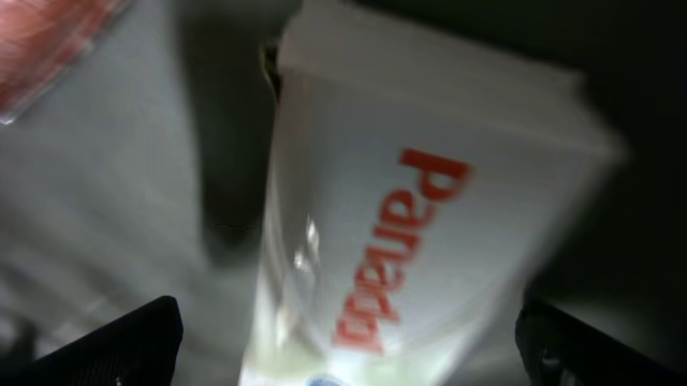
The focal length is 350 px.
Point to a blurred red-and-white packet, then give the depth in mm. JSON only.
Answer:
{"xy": [54, 43], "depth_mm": 57}

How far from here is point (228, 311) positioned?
0.12 m

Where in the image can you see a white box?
(430,214)

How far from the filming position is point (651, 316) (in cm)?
9.1

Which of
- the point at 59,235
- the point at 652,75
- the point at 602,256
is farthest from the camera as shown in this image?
the point at 59,235

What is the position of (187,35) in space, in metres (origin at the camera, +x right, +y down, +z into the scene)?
(-0.031, -0.031, 0.068)

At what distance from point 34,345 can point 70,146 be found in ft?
0.36

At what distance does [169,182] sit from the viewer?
0.09 meters

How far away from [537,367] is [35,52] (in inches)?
4.75

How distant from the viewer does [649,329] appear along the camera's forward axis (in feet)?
0.31

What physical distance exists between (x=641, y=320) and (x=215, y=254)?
0.12 metres

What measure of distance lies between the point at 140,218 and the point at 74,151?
0.02 meters

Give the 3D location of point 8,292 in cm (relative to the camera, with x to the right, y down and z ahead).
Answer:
(-12.4, 3.6, 12.7)

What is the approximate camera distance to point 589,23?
0.06 meters

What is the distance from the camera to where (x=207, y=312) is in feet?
0.40

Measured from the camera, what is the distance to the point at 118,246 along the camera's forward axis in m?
0.11

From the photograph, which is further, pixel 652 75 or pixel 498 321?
pixel 498 321

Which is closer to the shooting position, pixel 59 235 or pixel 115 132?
pixel 115 132

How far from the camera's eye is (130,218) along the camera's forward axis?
9.9cm
